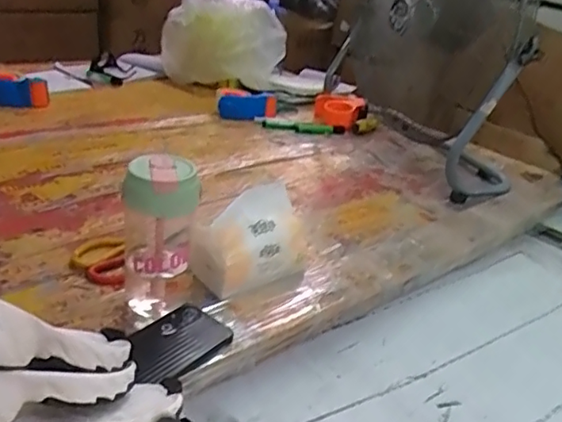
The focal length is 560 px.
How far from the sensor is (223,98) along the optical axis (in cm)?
145.8

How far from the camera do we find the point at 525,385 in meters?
0.712

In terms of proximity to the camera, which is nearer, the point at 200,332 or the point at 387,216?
the point at 200,332

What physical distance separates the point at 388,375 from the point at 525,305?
1.029 feet

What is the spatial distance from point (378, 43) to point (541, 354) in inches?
32.13

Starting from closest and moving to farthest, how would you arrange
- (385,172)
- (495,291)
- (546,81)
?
(495,291) → (385,172) → (546,81)

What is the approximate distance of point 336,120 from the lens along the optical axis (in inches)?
57.56

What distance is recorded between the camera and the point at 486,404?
675mm

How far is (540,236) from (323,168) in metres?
0.452

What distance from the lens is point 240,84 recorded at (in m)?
1.671

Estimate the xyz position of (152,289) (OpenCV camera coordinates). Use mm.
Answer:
(-163, 99, 712)

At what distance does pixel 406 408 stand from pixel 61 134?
2.971ft

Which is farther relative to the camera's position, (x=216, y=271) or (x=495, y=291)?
(x=495, y=291)

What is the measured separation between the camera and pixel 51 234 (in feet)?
2.695

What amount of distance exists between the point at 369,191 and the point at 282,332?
1.705ft

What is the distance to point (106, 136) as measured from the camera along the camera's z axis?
1176 millimetres

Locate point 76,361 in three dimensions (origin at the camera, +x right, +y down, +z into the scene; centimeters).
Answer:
(-17.1, 12.5, 46.6)

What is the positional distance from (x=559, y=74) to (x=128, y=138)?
158.1cm

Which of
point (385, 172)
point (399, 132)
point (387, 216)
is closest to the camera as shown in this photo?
point (387, 216)

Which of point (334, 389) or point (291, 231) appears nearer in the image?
point (334, 389)

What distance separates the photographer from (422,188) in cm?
117.3

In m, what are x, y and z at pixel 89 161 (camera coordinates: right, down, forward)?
(-0.364, -0.094, 1.070)

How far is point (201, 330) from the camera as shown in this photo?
0.645 meters
